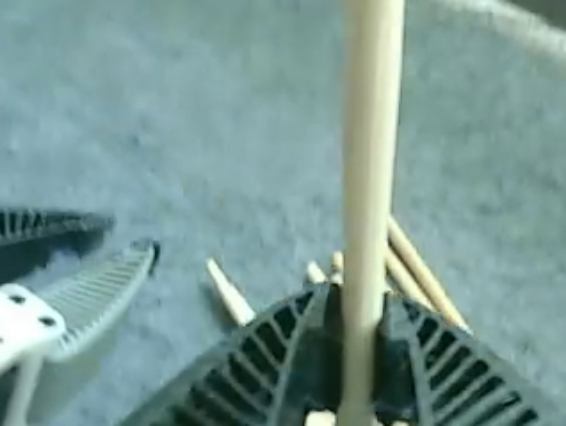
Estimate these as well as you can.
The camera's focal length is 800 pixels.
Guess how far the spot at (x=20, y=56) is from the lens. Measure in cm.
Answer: 45.7 centimetres
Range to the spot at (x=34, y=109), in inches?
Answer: 17.0 inches
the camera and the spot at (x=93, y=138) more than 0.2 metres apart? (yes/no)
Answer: yes
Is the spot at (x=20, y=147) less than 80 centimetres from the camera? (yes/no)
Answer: yes
